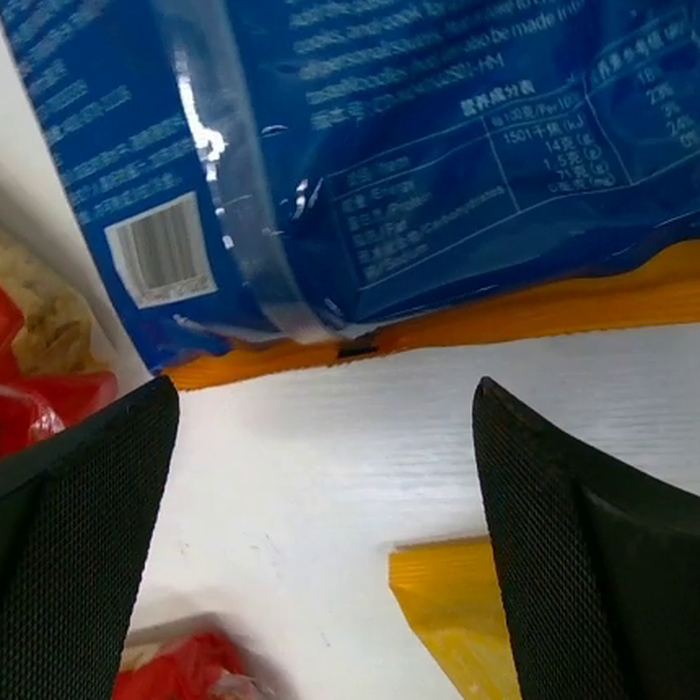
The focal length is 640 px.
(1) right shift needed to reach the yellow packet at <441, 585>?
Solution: Yes.
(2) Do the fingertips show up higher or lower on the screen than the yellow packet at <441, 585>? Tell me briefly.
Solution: In the image, the fingertips appear higher than the yellow packet at <441, 585>.
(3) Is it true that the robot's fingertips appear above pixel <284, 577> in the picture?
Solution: Yes.
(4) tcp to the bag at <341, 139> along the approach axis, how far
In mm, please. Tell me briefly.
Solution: I'd say 17 mm.
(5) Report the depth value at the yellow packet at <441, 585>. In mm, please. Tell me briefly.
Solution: The camera is 199 mm from the yellow packet at <441, 585>.
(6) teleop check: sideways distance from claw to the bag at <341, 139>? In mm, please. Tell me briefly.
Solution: Should be 5 mm right.
